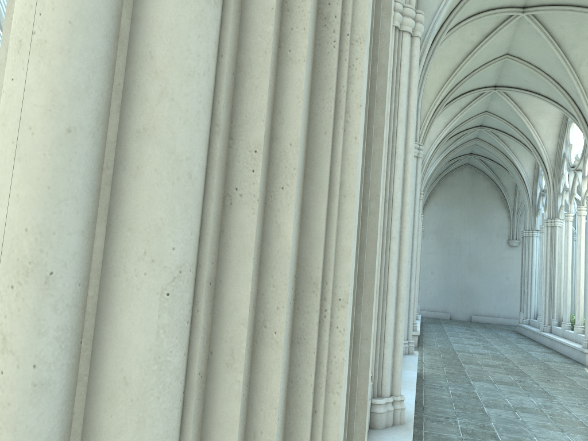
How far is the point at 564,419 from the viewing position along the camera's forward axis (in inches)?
255

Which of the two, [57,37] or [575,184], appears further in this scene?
[575,184]

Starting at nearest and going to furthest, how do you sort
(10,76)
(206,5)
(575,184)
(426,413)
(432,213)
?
(10,76), (206,5), (426,413), (575,184), (432,213)

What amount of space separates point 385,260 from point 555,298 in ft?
47.1

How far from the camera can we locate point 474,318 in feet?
80.5

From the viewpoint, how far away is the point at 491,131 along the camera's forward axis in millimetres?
19695

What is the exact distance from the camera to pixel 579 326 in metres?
13.7

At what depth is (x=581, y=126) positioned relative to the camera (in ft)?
42.2

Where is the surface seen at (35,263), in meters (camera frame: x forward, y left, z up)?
(0.57, 0.29, -0.05)

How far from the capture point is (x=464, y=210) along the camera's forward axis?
25439 mm

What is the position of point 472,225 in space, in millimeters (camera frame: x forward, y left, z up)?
(25237, -8865, -270)

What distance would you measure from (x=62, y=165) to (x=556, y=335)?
57.1 ft

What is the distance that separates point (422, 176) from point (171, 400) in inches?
719

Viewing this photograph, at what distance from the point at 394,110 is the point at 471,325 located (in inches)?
761

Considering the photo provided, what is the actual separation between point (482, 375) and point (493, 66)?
8754mm

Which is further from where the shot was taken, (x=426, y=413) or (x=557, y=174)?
(x=557, y=174)

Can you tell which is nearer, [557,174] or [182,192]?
[182,192]

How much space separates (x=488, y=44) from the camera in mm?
12433

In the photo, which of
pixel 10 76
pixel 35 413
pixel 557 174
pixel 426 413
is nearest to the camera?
pixel 35 413

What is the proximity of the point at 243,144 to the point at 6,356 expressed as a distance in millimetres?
390

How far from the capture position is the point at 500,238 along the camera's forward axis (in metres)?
24.9

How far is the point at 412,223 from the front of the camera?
896 cm

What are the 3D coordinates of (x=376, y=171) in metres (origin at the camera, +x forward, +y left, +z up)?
(1.19, -0.19, 0.11)
